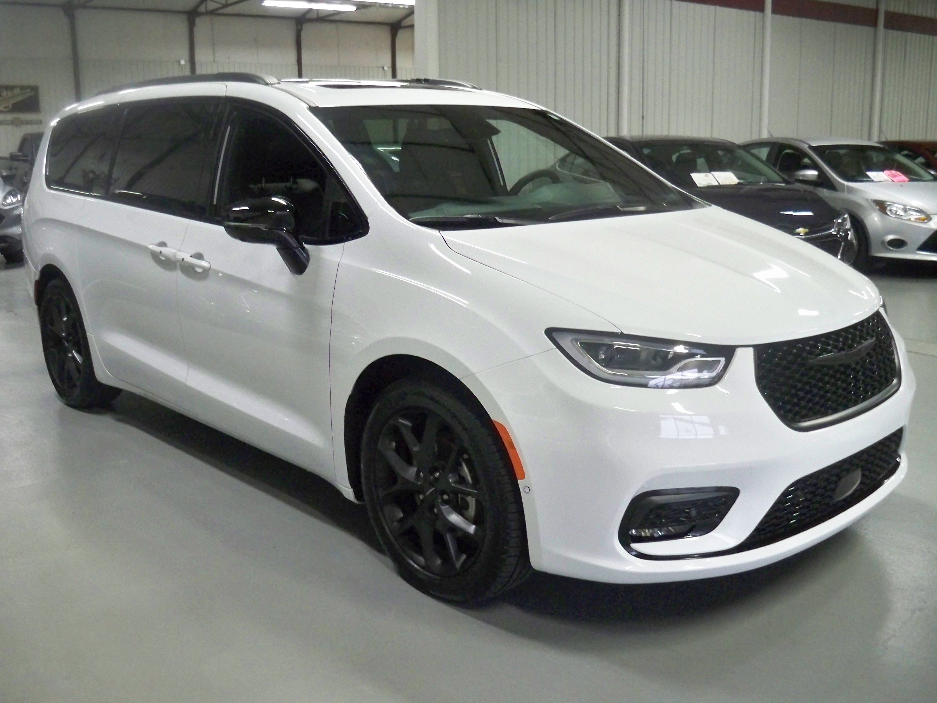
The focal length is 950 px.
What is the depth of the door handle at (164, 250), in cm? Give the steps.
Endpoints: (149, 244), (177, 260)
True size ≈ 14.0 cm
Size in pixels = √((177 - 149)² + (260 - 244)²) = 32 px
Depth = focal length × true size / size in pixels = 950 × 14.0 / 32 = 415.6 cm
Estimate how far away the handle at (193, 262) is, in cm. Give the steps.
Endpoints: (177, 257), (211, 267)
True size ≈ 14.2 cm
Size in pixels = √((211 - 177)² + (267 - 257)²) = 35 px
Depth = focal length × true size / size in pixels = 950 × 14.2 / 35 = 385.4 cm
